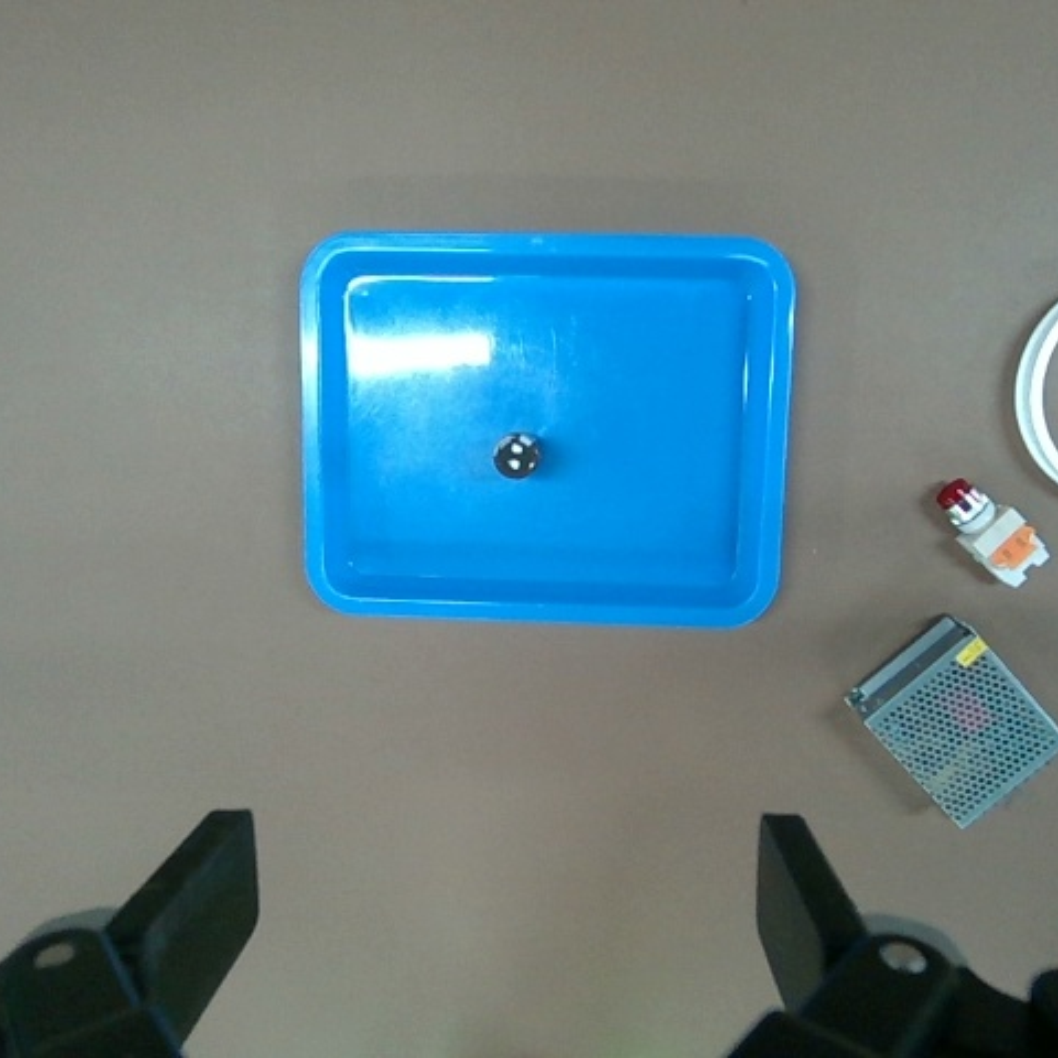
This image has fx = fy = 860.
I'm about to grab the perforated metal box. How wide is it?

about 124 millimetres

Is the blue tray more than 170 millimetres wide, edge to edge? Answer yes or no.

yes

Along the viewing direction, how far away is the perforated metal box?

about 595 millimetres

